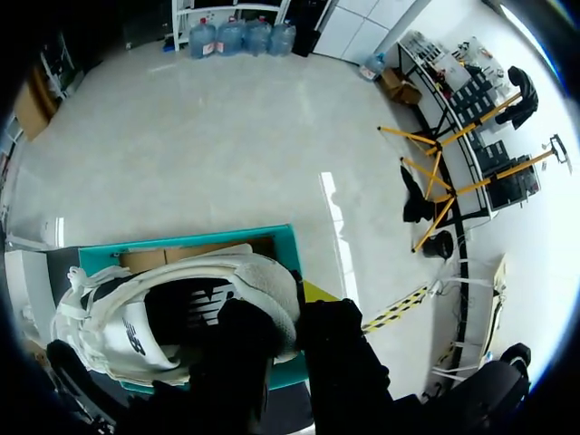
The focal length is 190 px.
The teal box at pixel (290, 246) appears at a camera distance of 0.313 m.
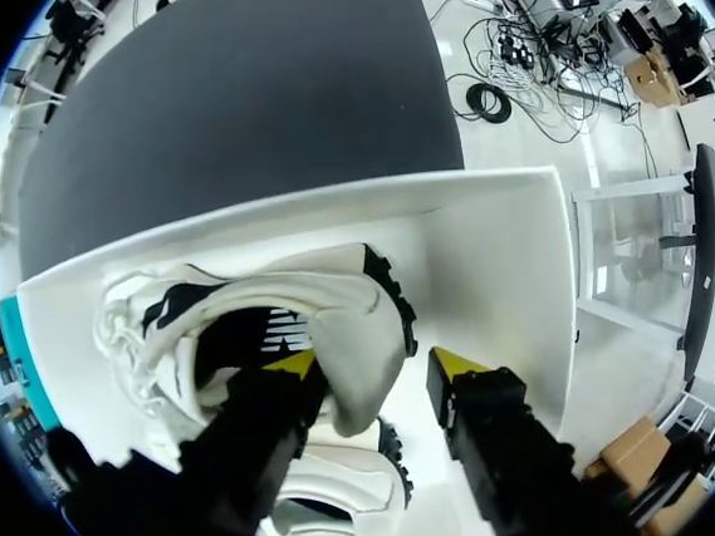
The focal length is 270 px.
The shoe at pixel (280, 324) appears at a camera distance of 0.159 m.
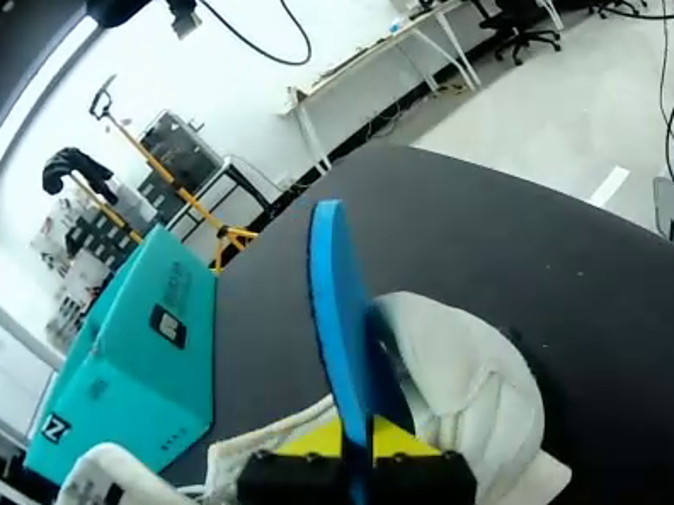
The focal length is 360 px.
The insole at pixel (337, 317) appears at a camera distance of 0.101 m.
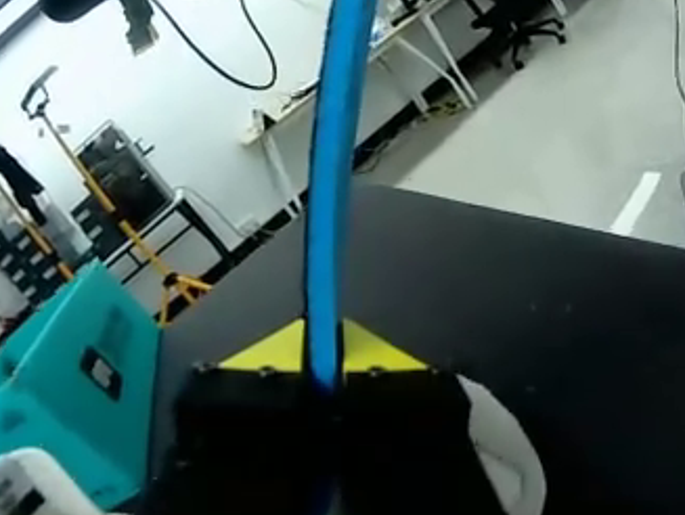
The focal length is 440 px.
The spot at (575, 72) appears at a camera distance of 2.184 m.
